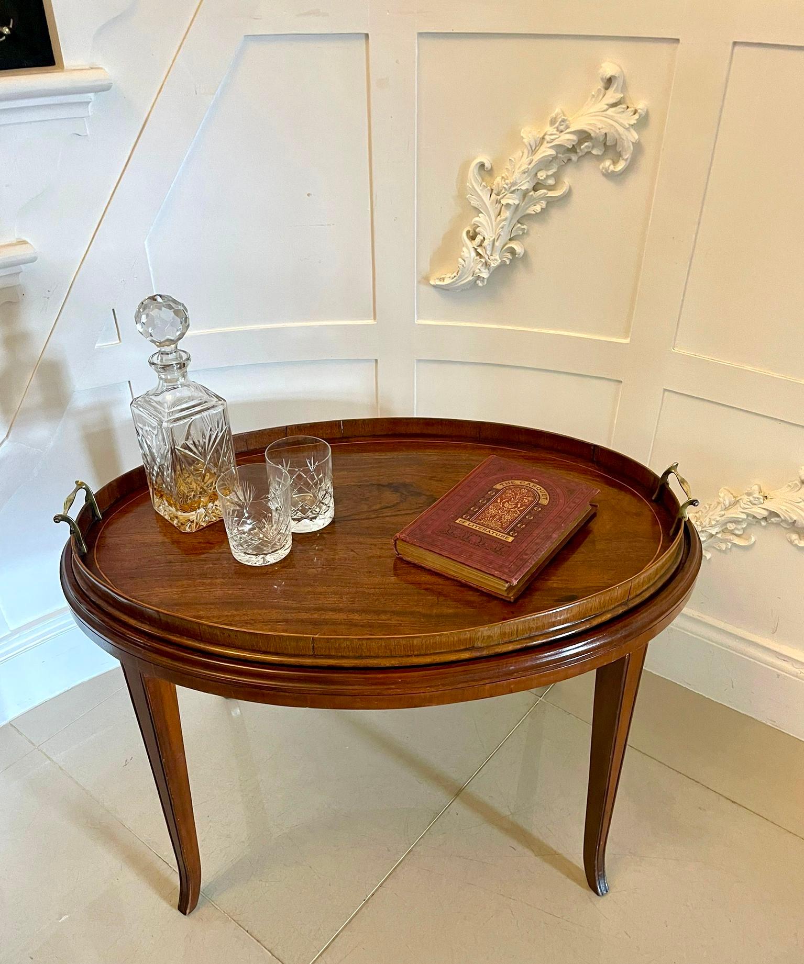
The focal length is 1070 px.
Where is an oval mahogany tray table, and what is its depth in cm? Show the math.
Pixel: (381, 602)
Edge pixels: (77, 621), (695, 573)
Size in the image = √((695 − 77)² + (621 − 573)²) = 620 px
Physical size ≈ 65.0 cm
Distance = focal length × physical size ÷ size in the image = 1070 × 65.0 ÷ 620 = 112.2 cm
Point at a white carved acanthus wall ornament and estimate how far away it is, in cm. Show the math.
Pixel: (540, 177)
Edge pixels: (434, 284), (621, 73)
Size in the image = √((621 − 434)² + (284 − 73)²) = 282 px
Physical size ≈ 36.7 cm
Distance = focal length × physical size ÷ size in the image = 1070 × 36.7 ÷ 282 = 139.3 cm
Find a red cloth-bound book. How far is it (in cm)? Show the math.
Pixel: (498, 524)
Edge pixels: (402, 557), (598, 490)
Size in the image = √((598 − 402)² + (557 − 490)²) = 207 px
Physical size ≈ 22.6 cm
Distance = focal length × physical size ÷ size in the image = 1070 × 22.6 ÷ 207 = 116.8 cm
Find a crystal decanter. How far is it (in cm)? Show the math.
Pixel: (179, 424)
Edge pixels: (158, 295), (197, 530)
Size in the image = √((197 − 158)² + (530 − 295)²) = 238 px
Physical size ≈ 27.5 cm
Distance = focal length × physical size ÷ size in the image = 1070 × 27.5 ÷ 238 = 123.6 cm
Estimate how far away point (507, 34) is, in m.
1.340
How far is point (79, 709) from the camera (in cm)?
160.8
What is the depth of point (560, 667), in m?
1.049
